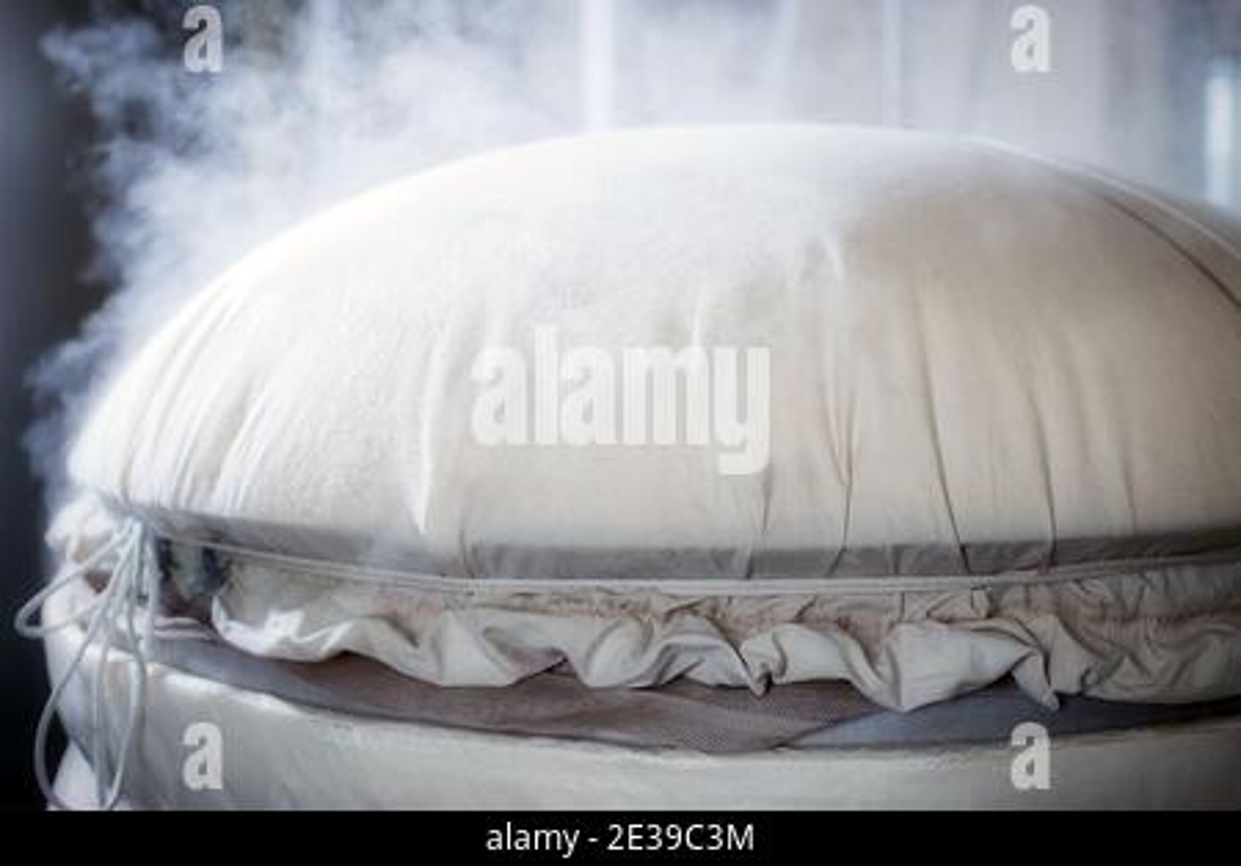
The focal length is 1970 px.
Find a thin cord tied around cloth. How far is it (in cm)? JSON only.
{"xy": [103, 635], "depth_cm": 129.5}
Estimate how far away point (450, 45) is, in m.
1.52
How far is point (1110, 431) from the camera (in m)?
1.14
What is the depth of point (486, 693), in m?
1.15
